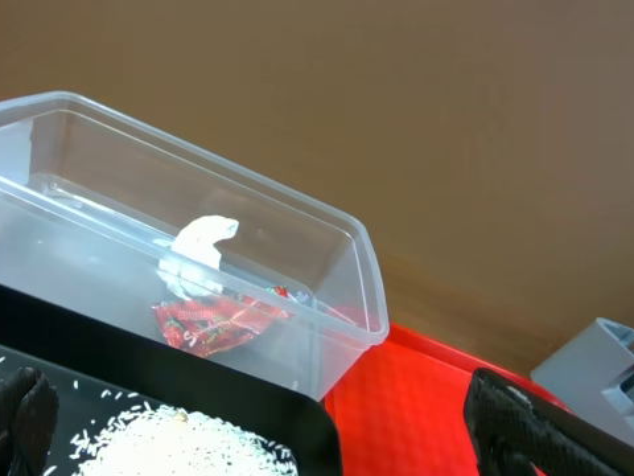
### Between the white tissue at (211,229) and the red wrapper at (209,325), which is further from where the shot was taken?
The white tissue is further.

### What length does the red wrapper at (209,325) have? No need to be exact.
Around 7cm long.

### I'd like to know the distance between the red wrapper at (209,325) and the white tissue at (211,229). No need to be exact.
My estimate is 12cm.

